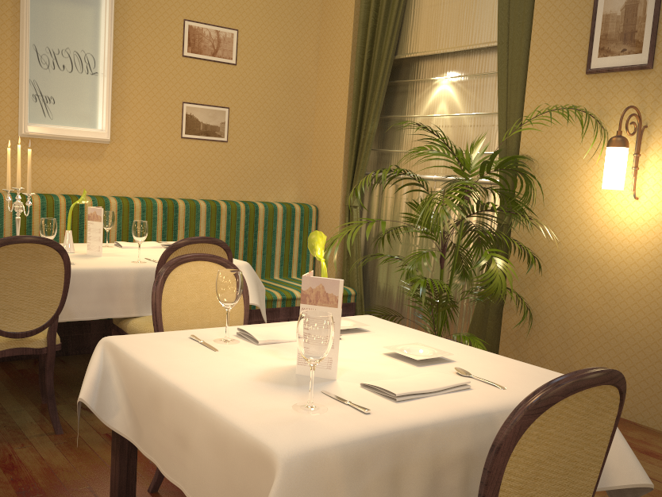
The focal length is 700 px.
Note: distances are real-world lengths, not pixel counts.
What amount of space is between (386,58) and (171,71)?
5.77ft

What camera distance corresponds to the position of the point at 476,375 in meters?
2.04

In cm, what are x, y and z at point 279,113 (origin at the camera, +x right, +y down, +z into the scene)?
(-46, -121, 633)

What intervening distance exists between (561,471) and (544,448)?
4.8 inches

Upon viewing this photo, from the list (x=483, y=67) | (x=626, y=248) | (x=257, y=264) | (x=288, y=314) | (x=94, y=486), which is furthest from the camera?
(x=257, y=264)

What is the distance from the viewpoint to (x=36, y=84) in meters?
5.10

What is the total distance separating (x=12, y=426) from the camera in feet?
10.9

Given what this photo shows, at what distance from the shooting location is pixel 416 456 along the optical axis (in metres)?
1.61

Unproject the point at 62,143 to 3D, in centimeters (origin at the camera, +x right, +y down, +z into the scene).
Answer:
(-200, -78, 520)

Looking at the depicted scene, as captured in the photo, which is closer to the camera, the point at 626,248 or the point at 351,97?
the point at 626,248

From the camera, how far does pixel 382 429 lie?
1564 mm

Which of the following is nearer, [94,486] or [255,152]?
[94,486]

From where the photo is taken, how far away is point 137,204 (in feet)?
17.8

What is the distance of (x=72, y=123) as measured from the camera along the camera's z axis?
17.4 feet

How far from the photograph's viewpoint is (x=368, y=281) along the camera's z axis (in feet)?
20.5

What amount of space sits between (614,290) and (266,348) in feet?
9.10

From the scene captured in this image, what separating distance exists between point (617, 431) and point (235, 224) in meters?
4.40

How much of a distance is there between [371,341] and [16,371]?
108 inches

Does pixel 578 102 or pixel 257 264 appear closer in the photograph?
pixel 578 102

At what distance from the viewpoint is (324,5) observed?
644 centimetres

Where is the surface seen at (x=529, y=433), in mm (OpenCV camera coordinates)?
(382, 355, 1361)

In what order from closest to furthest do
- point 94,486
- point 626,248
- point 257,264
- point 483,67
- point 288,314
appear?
point 94,486 → point 626,248 → point 483,67 → point 288,314 → point 257,264

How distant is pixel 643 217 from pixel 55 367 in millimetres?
3621
